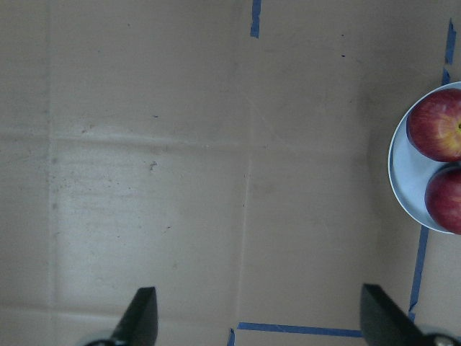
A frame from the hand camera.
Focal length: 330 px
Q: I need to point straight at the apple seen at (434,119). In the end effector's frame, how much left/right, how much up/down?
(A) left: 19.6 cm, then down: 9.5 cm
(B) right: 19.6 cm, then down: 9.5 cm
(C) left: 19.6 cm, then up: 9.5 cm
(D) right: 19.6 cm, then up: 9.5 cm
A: (D)
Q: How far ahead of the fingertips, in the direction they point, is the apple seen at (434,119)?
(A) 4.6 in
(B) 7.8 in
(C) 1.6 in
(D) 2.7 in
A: (B)
